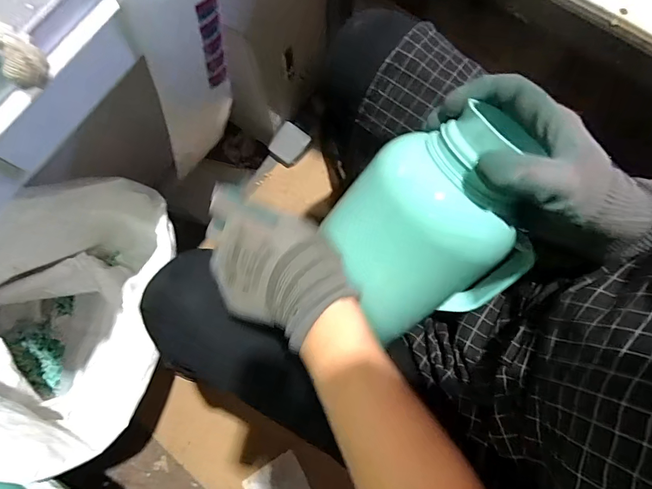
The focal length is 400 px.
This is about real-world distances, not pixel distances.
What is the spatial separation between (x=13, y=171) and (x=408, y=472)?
431mm

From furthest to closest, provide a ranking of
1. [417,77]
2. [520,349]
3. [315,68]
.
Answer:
[315,68] → [417,77] → [520,349]

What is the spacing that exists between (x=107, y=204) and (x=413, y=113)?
554 millimetres

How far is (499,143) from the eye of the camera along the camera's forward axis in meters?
0.258

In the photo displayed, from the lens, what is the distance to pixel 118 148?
81.2cm

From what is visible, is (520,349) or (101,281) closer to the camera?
(520,349)

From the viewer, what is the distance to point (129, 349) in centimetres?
64.4

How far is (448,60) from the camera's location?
1.337 ft

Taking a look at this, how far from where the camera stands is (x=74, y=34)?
34.7 centimetres

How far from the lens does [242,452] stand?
75.4 cm

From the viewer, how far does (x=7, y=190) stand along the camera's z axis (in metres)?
0.380

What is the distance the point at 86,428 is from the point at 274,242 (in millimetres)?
512

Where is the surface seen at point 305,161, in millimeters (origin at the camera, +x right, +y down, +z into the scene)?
(-47, -187, 890)

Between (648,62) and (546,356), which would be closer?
(546,356)

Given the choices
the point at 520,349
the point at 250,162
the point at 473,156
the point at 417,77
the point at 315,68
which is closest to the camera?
the point at 473,156

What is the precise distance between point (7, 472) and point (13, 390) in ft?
0.957

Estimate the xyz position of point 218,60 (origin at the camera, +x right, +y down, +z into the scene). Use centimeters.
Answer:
(-14.1, -24.0, 51.6)

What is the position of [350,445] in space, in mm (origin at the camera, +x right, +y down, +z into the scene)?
(17, 142, 283)

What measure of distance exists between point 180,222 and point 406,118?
2.305 feet

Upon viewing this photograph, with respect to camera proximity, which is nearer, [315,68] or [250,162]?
[315,68]

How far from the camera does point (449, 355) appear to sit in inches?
15.38

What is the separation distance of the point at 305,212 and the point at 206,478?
1.835 ft

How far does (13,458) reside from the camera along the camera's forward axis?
1.639ft
